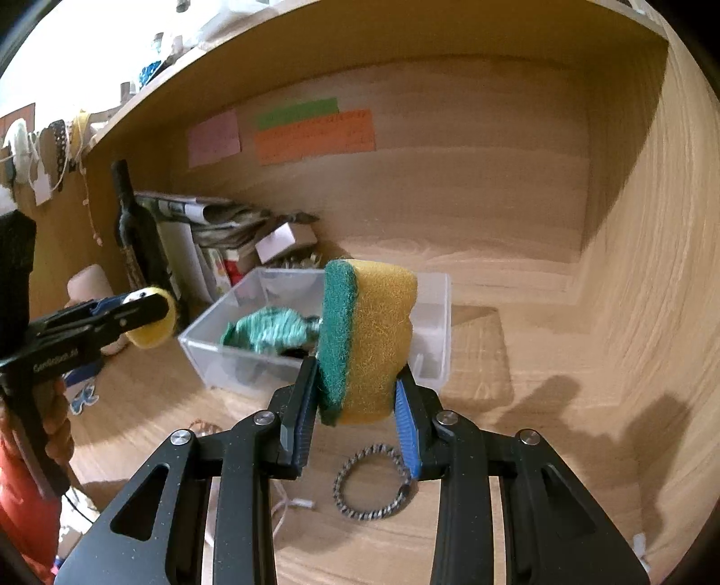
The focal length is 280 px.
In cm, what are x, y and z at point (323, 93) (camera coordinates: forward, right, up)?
(32.0, -4.7, 30.4)

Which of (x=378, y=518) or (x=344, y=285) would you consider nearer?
(x=344, y=285)

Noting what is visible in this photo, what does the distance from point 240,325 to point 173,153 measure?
47.1 cm

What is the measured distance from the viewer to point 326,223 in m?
0.44

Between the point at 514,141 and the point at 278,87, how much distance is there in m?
0.35

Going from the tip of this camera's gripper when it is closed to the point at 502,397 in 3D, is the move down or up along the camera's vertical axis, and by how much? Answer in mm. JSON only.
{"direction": "down", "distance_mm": 54}

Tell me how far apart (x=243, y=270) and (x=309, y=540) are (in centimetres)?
37.6

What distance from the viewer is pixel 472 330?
12.73 inches

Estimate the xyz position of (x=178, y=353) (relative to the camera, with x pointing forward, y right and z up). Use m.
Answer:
(0.347, -0.261, -0.074)

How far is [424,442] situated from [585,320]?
14.81 inches

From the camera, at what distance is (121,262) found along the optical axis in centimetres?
38.0

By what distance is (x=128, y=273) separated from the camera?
31.8 cm

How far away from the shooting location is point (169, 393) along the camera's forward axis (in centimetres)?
27.7

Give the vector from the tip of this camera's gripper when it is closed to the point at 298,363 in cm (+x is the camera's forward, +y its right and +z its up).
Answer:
(7.6, -4.5, -0.9)

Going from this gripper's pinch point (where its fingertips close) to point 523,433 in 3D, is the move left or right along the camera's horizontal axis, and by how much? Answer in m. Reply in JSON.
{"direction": "right", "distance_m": 0.048}

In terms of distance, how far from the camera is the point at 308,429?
0.266 feet

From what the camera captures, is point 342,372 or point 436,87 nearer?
point 342,372

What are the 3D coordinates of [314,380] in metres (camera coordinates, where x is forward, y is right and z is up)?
(0.097, -0.015, -0.028)

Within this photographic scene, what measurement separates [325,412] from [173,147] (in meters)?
0.62

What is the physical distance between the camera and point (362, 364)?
0.09 meters

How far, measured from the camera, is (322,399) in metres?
0.10

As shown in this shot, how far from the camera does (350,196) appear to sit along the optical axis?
0.40m

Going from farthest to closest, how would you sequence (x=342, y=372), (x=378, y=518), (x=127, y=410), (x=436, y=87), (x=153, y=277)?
1. (x=153, y=277)
2. (x=436, y=87)
3. (x=127, y=410)
4. (x=378, y=518)
5. (x=342, y=372)

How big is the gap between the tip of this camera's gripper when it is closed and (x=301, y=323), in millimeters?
132

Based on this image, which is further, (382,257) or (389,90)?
(382,257)

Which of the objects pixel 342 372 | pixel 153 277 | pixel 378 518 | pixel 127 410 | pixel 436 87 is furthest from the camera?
pixel 153 277

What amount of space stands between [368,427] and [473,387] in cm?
11.0
